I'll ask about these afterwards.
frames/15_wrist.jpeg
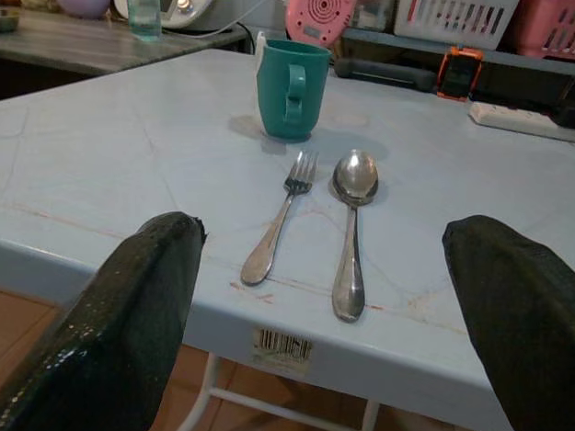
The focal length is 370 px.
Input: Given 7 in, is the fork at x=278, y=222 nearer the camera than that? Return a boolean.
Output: False
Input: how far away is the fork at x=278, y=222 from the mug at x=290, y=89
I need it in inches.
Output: Roughly 5.8 in
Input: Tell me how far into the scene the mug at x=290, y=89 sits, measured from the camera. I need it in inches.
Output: Roughly 13.9 in
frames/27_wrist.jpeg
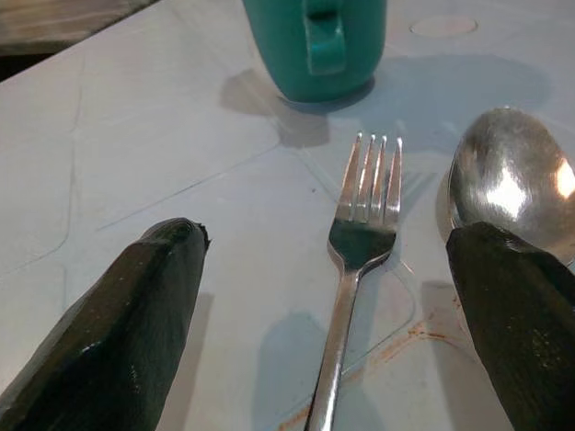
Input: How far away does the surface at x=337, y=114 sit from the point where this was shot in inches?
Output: Roughly 7.5 in
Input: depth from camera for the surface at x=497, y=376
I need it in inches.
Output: Roughly 3.2 in
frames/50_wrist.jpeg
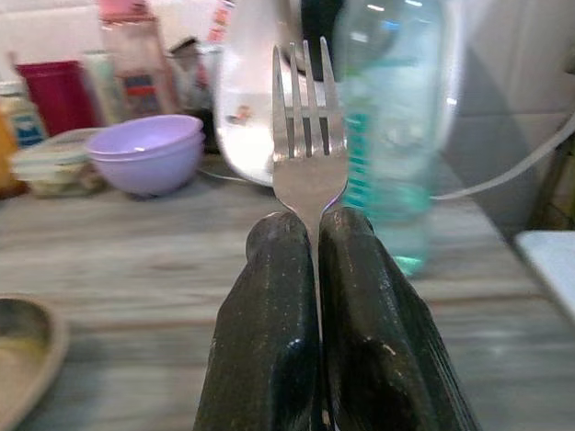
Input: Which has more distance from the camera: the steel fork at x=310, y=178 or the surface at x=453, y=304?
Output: The surface at x=453, y=304
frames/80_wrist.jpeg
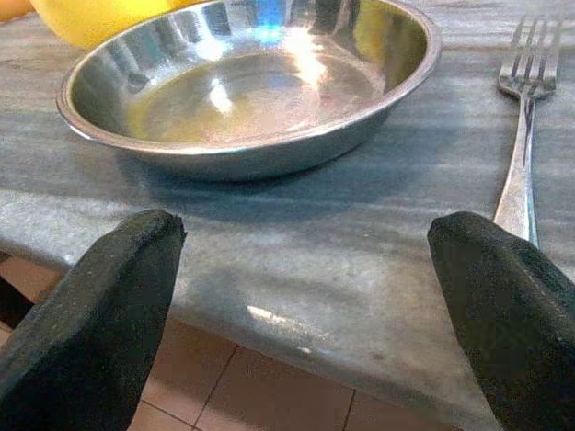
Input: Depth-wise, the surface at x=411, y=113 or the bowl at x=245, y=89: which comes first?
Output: The surface at x=411, y=113
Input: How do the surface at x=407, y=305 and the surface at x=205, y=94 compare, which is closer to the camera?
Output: The surface at x=407, y=305
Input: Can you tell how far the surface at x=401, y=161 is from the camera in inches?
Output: Roughly 5.5 in
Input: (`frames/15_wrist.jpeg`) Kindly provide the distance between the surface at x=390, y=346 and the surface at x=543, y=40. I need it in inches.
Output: Roughly 32.3 in
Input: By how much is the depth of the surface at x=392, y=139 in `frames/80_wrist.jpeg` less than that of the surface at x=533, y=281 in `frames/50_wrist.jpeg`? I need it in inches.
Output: 5.0 in
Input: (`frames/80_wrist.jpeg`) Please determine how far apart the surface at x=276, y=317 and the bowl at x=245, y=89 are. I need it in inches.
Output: Roughly 5.4 in
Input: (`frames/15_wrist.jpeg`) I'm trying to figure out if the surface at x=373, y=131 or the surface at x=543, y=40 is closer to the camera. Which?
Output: The surface at x=373, y=131
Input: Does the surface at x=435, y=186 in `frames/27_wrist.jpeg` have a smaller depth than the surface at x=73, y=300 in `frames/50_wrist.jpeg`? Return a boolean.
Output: True
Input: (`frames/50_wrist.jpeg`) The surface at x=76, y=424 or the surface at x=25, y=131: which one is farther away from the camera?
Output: The surface at x=25, y=131
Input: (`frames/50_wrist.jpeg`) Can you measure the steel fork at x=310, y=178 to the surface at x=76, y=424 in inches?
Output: Roughly 7.8 in
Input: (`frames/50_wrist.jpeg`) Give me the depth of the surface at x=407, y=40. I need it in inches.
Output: Roughly 8.4 in
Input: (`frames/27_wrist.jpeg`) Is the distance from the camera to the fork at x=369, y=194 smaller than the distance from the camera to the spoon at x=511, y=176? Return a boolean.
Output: False
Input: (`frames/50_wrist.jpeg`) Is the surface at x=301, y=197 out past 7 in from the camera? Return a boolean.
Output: False
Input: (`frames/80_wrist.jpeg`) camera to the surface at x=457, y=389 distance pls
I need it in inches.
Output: Roughly 3.2 in
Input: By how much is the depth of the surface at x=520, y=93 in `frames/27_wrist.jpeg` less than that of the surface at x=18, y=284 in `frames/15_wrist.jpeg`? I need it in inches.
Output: 2.2 in
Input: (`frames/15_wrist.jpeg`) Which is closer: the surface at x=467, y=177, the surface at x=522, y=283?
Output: The surface at x=522, y=283
